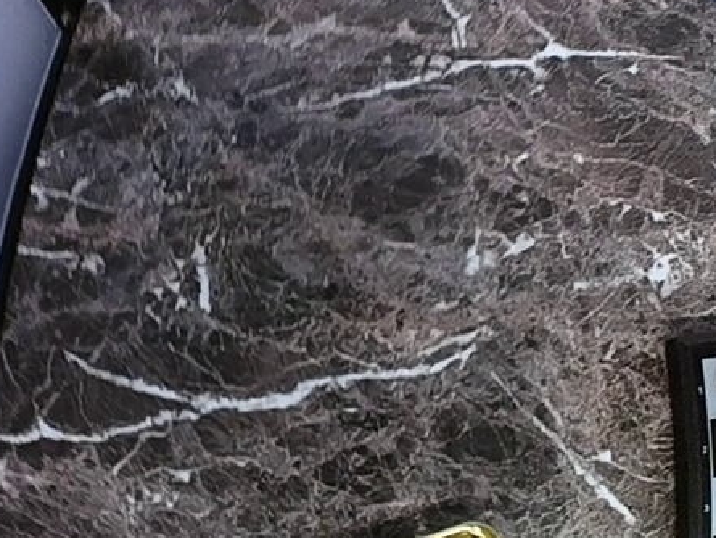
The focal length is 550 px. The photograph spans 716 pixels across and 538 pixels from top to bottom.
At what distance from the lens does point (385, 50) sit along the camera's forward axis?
13.61 inches

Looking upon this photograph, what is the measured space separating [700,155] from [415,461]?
0.883 ft

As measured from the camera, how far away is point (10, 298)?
29.7cm

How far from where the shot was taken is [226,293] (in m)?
0.29

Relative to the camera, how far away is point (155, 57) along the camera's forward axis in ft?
1.16

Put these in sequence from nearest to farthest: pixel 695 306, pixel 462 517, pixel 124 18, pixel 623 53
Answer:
pixel 462 517
pixel 695 306
pixel 623 53
pixel 124 18

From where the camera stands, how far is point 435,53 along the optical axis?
0.34 m

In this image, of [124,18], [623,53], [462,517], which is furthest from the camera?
[124,18]

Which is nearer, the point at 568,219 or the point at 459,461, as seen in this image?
the point at 459,461

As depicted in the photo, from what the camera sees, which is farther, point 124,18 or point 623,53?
point 124,18

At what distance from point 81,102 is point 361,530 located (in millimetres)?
329

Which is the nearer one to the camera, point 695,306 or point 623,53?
point 695,306

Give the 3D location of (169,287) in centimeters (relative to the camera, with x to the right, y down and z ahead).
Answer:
(-10.5, 1.0, 29.7)

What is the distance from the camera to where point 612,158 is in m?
0.32

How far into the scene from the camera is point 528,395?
27.5cm

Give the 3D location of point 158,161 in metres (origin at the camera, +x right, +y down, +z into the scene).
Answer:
(-0.123, -0.067, 0.324)

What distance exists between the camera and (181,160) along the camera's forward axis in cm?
32.3

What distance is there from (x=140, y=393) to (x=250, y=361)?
64mm

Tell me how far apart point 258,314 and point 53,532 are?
0.17 meters

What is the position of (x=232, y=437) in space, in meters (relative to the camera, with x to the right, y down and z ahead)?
(-0.064, 0.087, 0.271)

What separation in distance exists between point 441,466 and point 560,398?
0.07 m

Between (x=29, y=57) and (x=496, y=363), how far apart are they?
416 millimetres

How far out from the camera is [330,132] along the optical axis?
0.33 m
